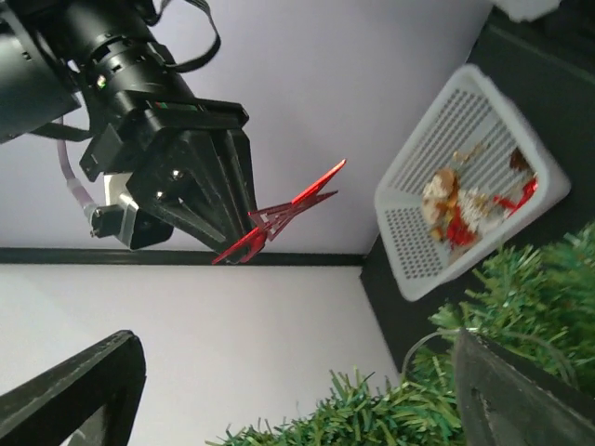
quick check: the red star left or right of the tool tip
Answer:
Left
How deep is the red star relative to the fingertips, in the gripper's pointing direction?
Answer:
11.5 cm
